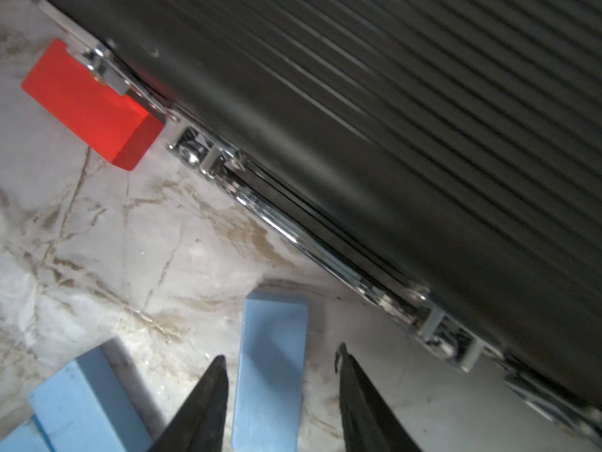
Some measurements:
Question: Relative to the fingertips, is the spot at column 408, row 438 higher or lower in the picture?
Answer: Lower.

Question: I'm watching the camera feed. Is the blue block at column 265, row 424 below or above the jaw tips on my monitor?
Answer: Below.

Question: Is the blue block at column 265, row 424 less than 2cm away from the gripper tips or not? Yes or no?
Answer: No.

